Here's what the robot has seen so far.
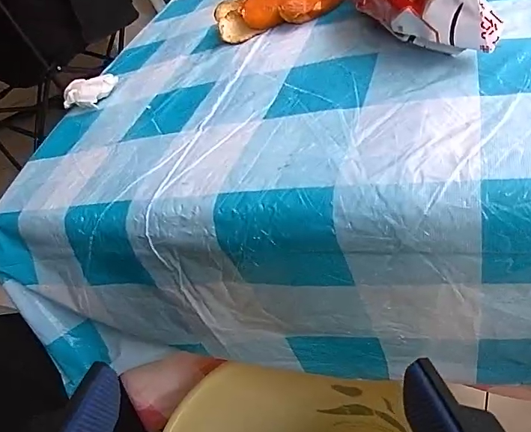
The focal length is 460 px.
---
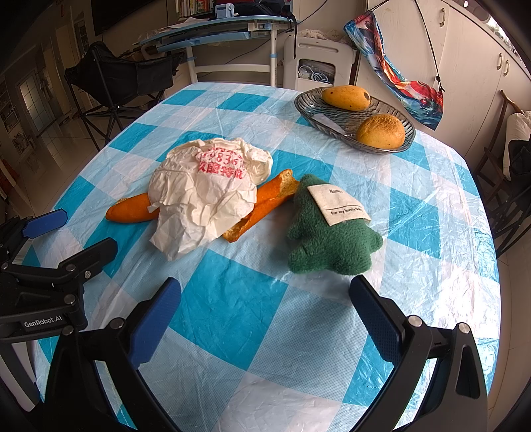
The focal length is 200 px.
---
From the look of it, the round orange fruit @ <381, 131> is 0.16 metres from the camera.
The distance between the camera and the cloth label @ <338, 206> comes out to 0.11 metres.
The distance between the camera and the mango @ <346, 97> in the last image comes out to 0.20 metres.
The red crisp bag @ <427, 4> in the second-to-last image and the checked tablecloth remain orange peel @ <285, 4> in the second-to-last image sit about 0.14 metres from each other.
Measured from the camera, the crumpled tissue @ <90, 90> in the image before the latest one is 0.35 metres away.
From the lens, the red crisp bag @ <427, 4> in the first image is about 0.19 metres away.
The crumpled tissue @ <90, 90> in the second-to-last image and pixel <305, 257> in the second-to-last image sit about 0.26 metres from each other.
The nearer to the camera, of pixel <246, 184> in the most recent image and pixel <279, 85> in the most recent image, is pixel <246, 184> in the most recent image.
